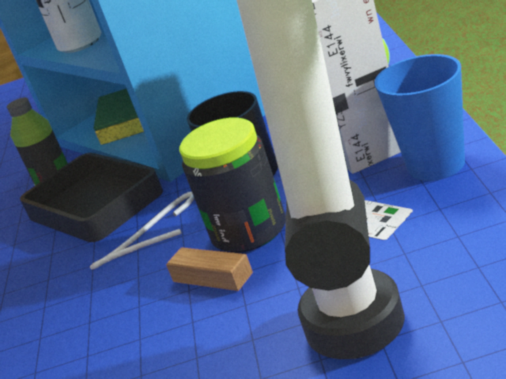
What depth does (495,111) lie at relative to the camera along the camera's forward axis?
229.4 centimetres

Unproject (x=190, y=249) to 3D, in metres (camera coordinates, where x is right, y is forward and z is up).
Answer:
(-0.066, 0.885, -0.063)

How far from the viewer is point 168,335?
2.677 ft

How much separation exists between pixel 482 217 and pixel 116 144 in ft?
1.841

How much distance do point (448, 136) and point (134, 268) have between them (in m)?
0.368

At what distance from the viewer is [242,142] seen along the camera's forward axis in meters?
0.845

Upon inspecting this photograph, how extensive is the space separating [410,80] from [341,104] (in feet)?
0.263

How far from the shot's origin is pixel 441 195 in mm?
883

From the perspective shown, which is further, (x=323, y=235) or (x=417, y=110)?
(x=417, y=110)

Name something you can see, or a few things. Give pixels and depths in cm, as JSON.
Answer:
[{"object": "sponge", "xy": [116, 118], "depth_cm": 119.7}, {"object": "jar", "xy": [232, 185], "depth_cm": 85.1}]

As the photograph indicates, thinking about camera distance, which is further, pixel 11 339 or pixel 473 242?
pixel 11 339

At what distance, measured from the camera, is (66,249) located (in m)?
1.015

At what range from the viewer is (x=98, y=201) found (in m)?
1.089

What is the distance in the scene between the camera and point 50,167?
114.0cm

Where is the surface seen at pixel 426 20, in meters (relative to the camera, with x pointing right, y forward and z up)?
(0.607, 2.965, 0.590)

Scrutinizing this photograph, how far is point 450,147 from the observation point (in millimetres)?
888

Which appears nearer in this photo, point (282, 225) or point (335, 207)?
point (335, 207)

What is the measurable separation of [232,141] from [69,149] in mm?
486
